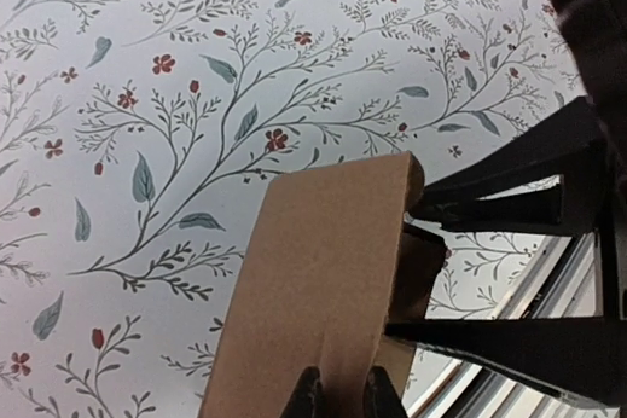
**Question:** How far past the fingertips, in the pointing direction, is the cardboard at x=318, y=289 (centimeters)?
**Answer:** 2.6 cm.

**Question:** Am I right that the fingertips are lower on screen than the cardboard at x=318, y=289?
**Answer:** Yes.

